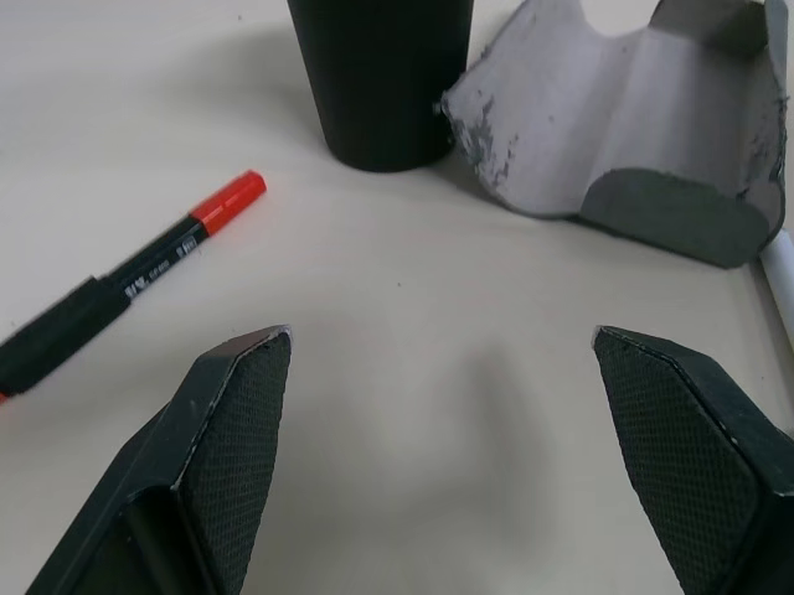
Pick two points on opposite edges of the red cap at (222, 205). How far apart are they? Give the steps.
True size ≈ 3.0 cm
Edges: (202, 222), (260, 176)
Size in pixels = √((260 - 202)² + (222 - 176)²) = 74 px
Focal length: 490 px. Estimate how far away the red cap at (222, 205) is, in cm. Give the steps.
Depth = focal length × true size / size in pixels = 490 × 3.0 / 74 = 19.9 cm
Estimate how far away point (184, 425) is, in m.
0.063
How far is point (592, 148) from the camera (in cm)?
20.4
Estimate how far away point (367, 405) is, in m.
0.134
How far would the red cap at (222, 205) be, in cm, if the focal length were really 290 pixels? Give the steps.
Depth = focal length × true size / size in pixels = 290 × 3.0 / 74 = 11.8 cm
